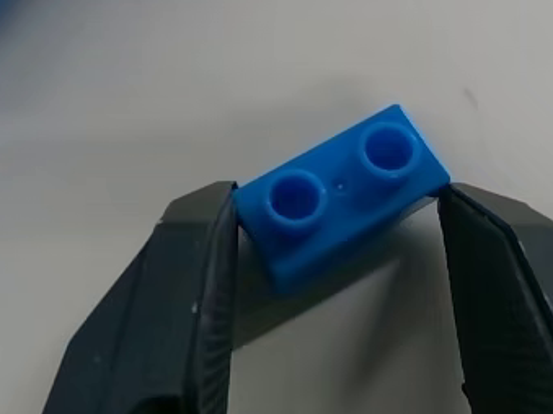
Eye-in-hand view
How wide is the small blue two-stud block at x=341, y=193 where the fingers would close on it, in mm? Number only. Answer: 16
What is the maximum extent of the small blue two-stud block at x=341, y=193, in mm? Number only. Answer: 30
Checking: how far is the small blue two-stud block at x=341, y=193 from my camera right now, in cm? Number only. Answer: 9.5
